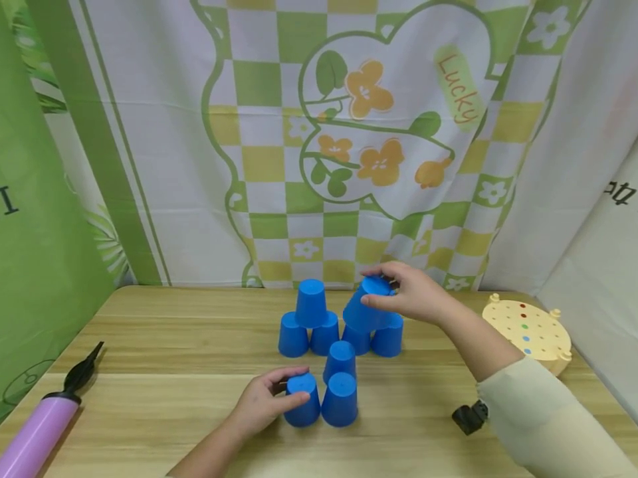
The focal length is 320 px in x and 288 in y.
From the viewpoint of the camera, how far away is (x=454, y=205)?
0.634 metres

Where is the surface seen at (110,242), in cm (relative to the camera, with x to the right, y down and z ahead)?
(-46.6, 1.0, 75.7)

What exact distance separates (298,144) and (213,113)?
0.144m

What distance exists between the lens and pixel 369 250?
27.07 inches

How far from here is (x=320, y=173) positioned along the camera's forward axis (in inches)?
23.13

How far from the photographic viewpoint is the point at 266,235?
678 millimetres

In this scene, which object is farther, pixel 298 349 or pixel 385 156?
pixel 298 349

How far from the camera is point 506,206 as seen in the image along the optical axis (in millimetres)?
631

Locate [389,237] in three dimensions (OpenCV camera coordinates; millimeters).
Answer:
(146, -3, 655)

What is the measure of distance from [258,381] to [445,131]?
0.519 m

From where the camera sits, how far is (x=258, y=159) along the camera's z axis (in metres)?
0.589

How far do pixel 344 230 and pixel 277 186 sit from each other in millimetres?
172

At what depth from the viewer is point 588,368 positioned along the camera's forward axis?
0.593 m

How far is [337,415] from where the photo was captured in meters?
0.493

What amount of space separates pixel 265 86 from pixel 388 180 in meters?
0.275

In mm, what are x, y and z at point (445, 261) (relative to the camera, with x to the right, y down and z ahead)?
(298, 58, 734)

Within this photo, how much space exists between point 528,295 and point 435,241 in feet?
1.050

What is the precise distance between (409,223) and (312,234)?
205 mm

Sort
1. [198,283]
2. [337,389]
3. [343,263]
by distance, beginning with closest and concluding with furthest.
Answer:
[337,389] → [343,263] → [198,283]

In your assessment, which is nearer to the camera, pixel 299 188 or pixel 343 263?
pixel 299 188

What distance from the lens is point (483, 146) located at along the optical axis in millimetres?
572

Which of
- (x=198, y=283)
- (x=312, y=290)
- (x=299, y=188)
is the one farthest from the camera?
(x=198, y=283)

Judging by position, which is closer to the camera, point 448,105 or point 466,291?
point 448,105
